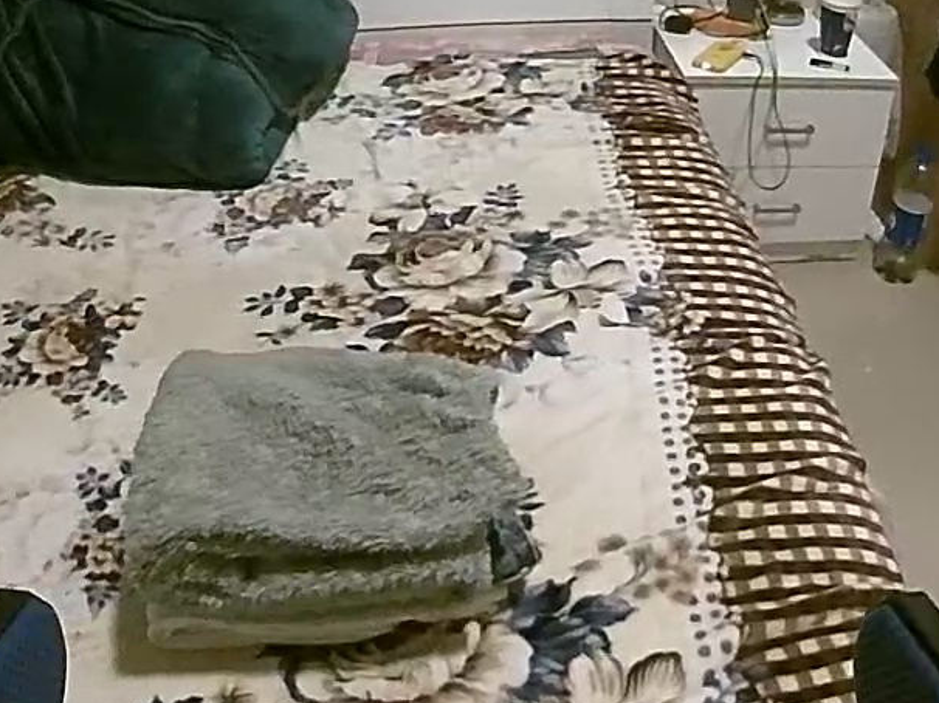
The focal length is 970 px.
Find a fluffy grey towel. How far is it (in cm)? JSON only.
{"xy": [355, 534], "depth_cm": 73.4}
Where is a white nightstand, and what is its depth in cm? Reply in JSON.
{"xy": [803, 129], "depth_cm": 189.7}
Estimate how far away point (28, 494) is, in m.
0.912
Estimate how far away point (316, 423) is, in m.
0.802
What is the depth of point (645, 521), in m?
0.863
